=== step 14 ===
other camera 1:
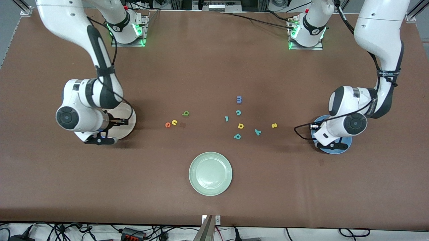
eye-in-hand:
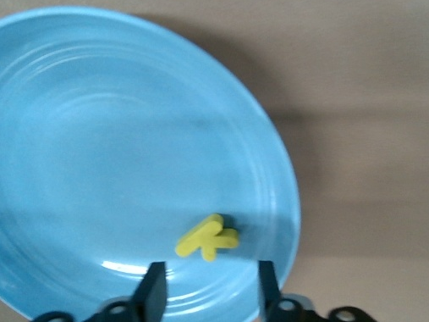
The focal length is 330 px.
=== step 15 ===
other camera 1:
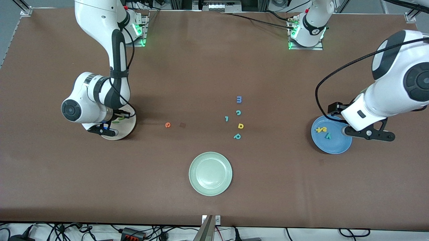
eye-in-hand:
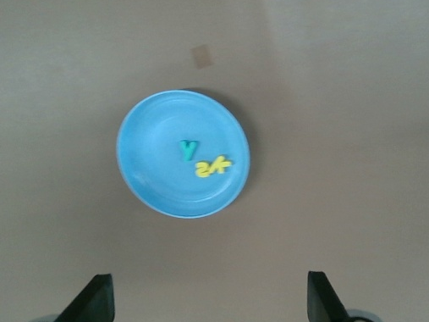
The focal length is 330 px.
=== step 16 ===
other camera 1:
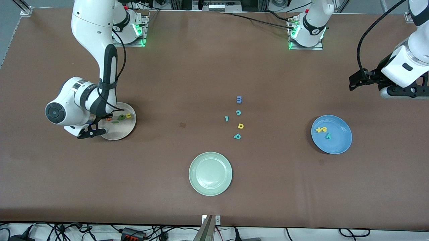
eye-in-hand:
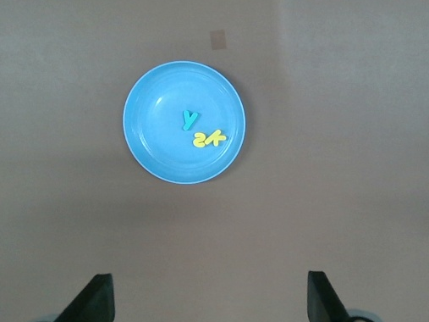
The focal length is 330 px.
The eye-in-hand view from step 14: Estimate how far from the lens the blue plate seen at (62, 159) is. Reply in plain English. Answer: Seen from the camera, the blue plate seen at (62, 159) lies at a depth of 0.186 m.
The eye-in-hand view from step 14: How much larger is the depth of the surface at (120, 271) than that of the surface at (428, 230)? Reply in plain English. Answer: The depth of the surface at (120, 271) exceeds that of the surface at (428, 230) by 0.040 m.
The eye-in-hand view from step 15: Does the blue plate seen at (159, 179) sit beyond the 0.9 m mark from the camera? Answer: no
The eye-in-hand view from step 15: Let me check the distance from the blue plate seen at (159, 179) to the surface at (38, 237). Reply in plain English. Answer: The distance from the blue plate seen at (159, 179) to the surface at (38, 237) is 0.267 m.
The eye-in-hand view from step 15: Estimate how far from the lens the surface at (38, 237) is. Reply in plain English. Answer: The camera sees the surface at (38, 237) at a depth of 0.608 m.
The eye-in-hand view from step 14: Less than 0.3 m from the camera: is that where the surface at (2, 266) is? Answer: yes
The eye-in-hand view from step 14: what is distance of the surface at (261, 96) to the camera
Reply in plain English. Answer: The surface at (261, 96) is at a depth of 0.159 m.
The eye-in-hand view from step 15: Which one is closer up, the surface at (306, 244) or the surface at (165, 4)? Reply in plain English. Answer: Weighing the surface at (306, 244) against the surface at (165, 4) for camera distance, the nearer is the surface at (165, 4).
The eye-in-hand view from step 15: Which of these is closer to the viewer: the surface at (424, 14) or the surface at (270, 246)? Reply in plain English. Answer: Between the surface at (270, 246) and the surface at (424, 14), the nearer to the camera turns out to be the surface at (424, 14).
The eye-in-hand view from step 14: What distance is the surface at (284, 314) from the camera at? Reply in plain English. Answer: The surface at (284, 314) lies at roughly 0.111 m from the camera.
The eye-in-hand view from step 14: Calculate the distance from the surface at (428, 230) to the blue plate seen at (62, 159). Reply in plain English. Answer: Between the surface at (428, 230) and the blue plate seen at (62, 159), the distance is 0.204 m.
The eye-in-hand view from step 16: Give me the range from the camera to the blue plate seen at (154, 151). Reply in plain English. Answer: Seen from the camera, the blue plate seen at (154, 151) lies at a depth of 0.558 m.
